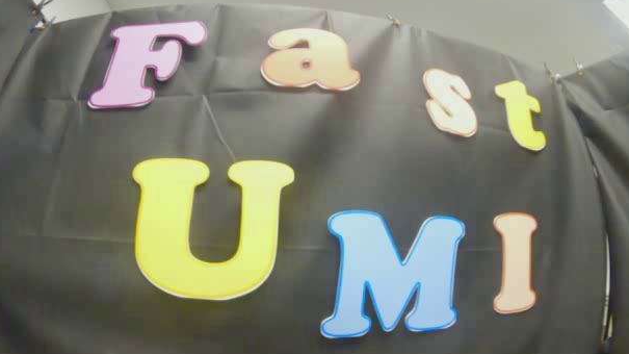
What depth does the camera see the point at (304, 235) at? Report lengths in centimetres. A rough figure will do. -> approximately 70 cm
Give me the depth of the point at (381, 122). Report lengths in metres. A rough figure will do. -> approximately 0.83 m
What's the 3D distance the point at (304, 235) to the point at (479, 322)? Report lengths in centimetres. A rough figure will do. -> approximately 54 cm
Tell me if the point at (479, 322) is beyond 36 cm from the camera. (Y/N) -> Y
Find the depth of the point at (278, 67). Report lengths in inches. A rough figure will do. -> approximately 33 in
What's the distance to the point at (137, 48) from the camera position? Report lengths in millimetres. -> approximately 779 mm
